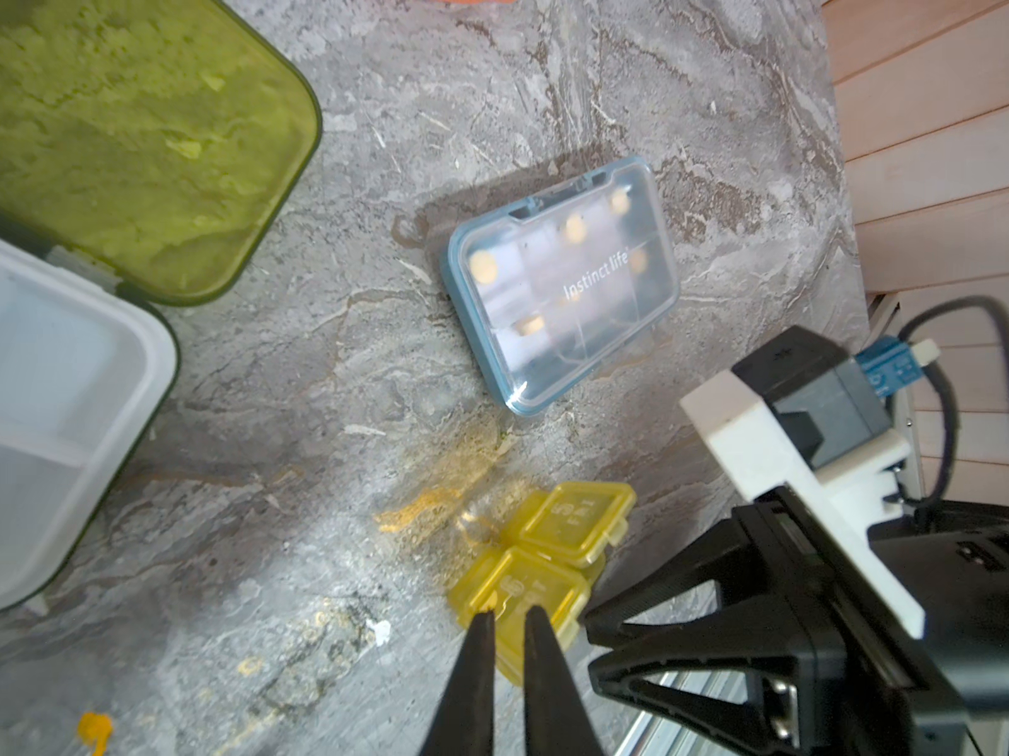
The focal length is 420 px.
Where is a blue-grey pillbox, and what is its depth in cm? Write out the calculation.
Position in the image: (560, 281)
Opposite edges: (534, 194), (601, 358)
Size in the image = √((601 - 534)² + (358 - 194)²) = 177 px
Physical size ≈ 6.4 cm
Distance from the camera = focal length · physical size / size in the image = 420 · 6.4 / 177 = 15.2 cm
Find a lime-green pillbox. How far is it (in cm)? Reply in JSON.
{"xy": [112, 130], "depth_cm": 10.3}
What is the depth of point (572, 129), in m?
0.190
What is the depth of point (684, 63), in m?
0.235
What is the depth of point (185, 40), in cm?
11.0
